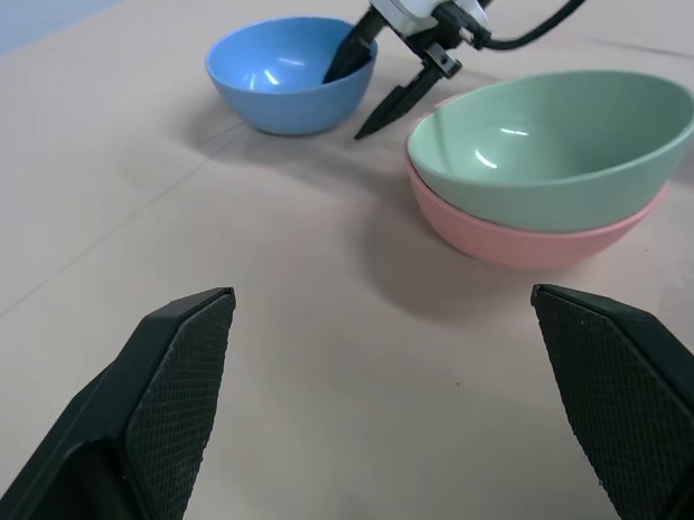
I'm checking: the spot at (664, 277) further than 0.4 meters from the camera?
no
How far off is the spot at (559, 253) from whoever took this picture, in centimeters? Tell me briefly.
From the viewpoint of this photo, the spot at (559, 253) is 21.4 centimeters away.
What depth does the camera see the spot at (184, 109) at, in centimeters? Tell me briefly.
The z-distance from the camera to the spot at (184, 109) is 42.1 centimeters.
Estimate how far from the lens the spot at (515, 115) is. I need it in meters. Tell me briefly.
Along the camera's viewing axis, the spot at (515, 115) is 0.289 meters out.
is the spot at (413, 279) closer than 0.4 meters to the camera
yes
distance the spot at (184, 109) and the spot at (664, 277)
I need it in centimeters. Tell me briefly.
From the spot at (184, 109) to the spot at (664, 277) it is 40.8 centimeters.
